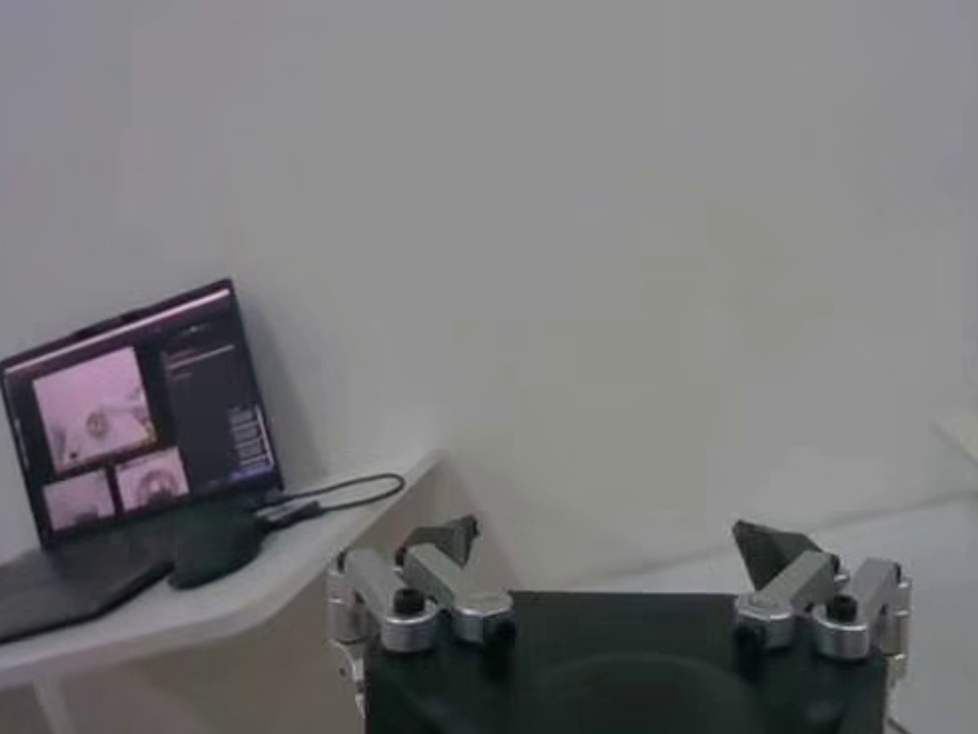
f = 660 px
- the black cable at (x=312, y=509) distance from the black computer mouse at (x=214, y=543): 93 millimeters
